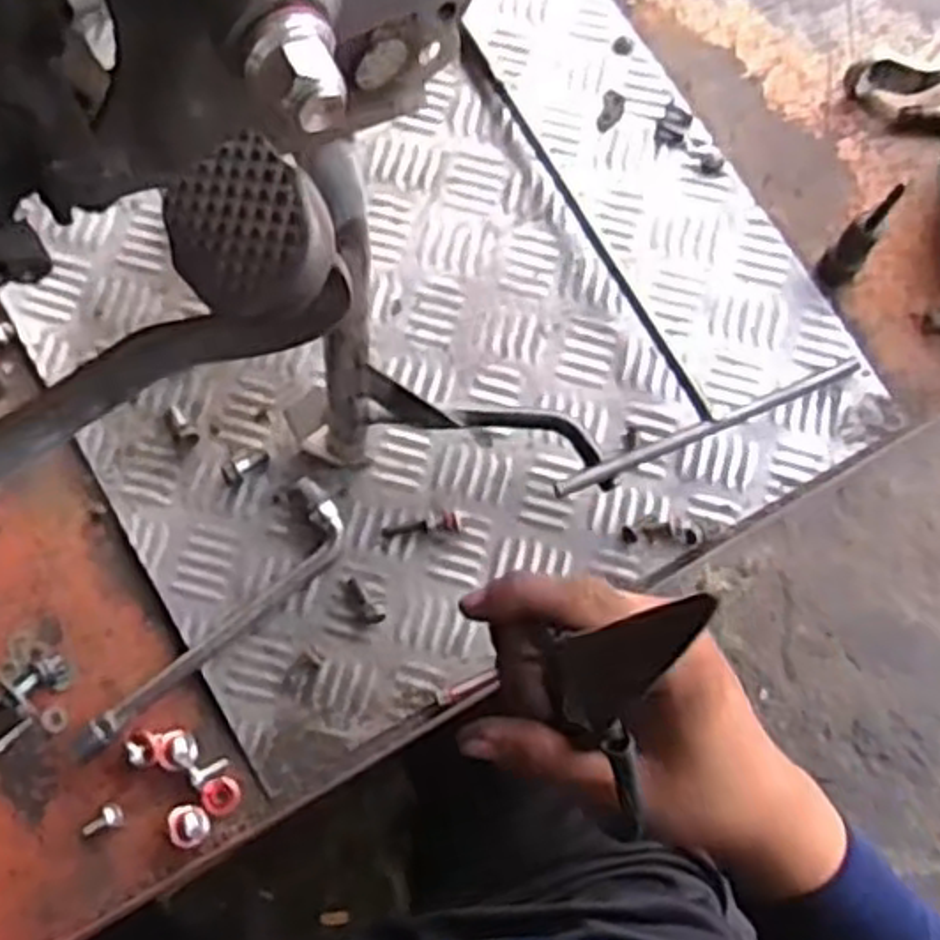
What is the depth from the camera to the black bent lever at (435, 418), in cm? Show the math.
Edge pixels: (365, 395), (594, 443)
True span parallel to the image plane ≈ 12.0 cm
Apparent span = √((594 - 365)² + (443 - 395)²) = 234 px
Focal length ≈ 1050 px
Distance = focal length × true span / apparent span = 1050 × 12.0 / 234 = 53.8 cm
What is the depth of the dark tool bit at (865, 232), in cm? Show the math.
Edge pixels: (903, 182), (827, 294)
True span parallel to the image plane ≈ 7.2 cm
Apparent span = √((903 - 827)² + (294 - 182)²) = 135 px
Distance = focal length × true span / apparent span = 1050 × 7.2 / 135 = 56.0 cm
